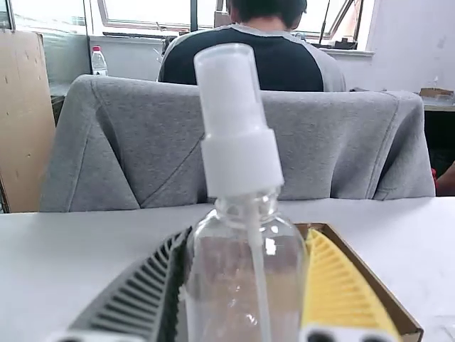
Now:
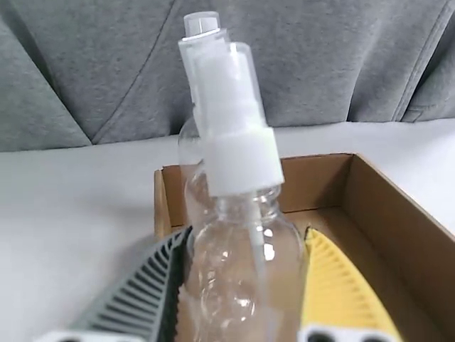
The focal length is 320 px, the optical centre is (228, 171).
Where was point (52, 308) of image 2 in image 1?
hidden
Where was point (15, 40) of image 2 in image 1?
[106, 140]
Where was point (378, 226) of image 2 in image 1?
hidden
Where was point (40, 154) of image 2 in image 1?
[105, 215]
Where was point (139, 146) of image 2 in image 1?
[175, 211]
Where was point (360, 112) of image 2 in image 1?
[340, 191]
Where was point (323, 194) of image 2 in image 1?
hidden
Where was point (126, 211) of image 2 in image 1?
hidden
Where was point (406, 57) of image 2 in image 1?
[368, 155]
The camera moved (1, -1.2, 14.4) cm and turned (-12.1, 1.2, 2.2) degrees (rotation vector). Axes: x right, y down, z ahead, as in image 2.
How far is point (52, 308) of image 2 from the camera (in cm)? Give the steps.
In image 1: hidden, so can't triangulate
Depth by eye ≈ 20.2 cm
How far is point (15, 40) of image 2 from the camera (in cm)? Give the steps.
In image 1: (106, 140)
Lens distortion: small
With the camera's turn undone = (106, 140) rotated by (12.1, -1.2, -2.2) degrees = (90, 74)
Disparity in x = 90 - 15 = 75 px
Pixels from centre = 90 - 228 = -138 px
Depth = (focal length · move right - pixels from centre · move ahead) / disparity = (320 · 1 - (-138) · 14.4) / 75 = (320 - (-1987.2)) / 75 = 2307.2 / 75 = 30.8 cm
